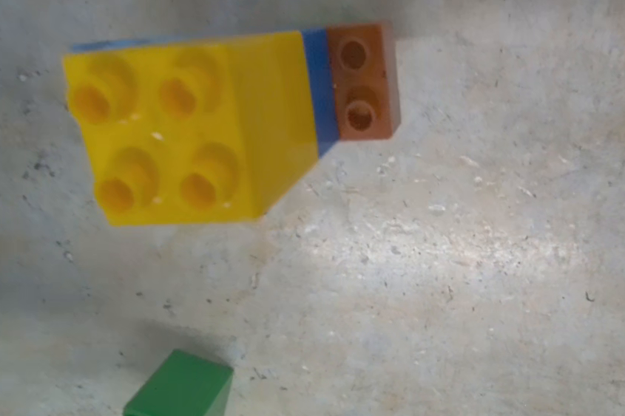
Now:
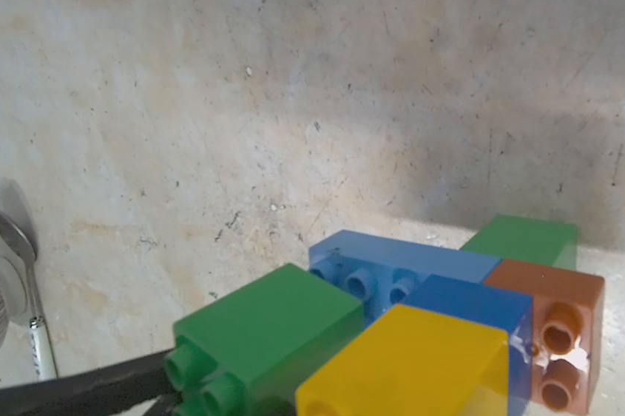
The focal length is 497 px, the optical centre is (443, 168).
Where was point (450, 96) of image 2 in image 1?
out of view
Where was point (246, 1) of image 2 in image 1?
out of view
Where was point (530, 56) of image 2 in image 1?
out of view
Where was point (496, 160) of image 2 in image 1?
out of view
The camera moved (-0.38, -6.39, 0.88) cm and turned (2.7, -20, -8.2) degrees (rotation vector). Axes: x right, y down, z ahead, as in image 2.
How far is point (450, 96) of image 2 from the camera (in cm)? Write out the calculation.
Same point in image 1: out of view, so can't triangulate
Depth: about 19.8 cm
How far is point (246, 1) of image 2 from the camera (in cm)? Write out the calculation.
Same point in image 1: out of view, so can't triangulate
Depth: about 23.5 cm
